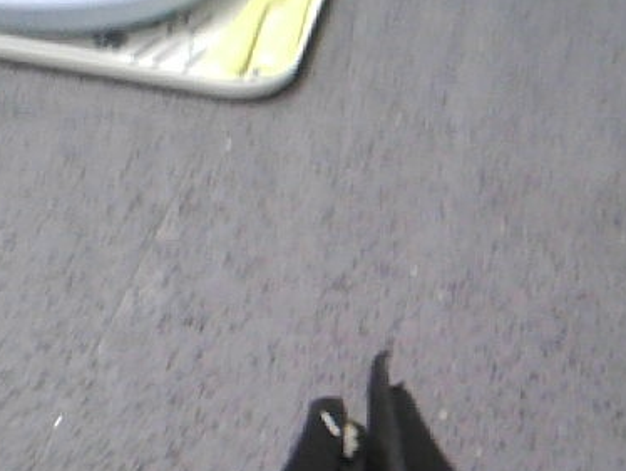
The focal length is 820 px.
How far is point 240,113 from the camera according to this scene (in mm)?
433

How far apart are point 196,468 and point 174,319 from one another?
67 mm

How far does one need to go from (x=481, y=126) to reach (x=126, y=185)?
18.9 centimetres

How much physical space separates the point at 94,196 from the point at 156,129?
58 mm

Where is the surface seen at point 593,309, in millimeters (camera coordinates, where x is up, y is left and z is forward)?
(-31, -118, 343)

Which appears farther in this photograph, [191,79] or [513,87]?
[513,87]

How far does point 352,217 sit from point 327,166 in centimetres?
3.9

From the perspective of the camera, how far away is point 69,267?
343 mm

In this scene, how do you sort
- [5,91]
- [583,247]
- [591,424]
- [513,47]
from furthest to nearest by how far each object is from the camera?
[513,47]
[5,91]
[583,247]
[591,424]

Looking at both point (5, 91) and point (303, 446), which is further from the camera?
point (5, 91)

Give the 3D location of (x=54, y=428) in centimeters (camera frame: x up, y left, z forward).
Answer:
(-6.6, 8.8, 28.7)

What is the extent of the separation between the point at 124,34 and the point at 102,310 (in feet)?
0.689

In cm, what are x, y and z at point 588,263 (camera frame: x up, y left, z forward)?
(-1.3, -12.3, 36.4)

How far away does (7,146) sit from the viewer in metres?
0.401

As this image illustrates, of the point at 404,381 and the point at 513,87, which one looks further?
the point at 513,87

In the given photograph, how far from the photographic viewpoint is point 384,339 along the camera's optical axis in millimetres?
323

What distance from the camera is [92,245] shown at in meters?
0.352

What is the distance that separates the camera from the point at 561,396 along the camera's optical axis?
12.12 inches

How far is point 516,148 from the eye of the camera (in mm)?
427

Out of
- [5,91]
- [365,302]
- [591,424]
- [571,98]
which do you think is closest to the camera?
[591,424]

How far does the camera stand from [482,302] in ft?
1.123

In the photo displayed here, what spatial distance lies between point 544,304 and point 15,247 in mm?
222

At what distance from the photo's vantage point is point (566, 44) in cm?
51.3
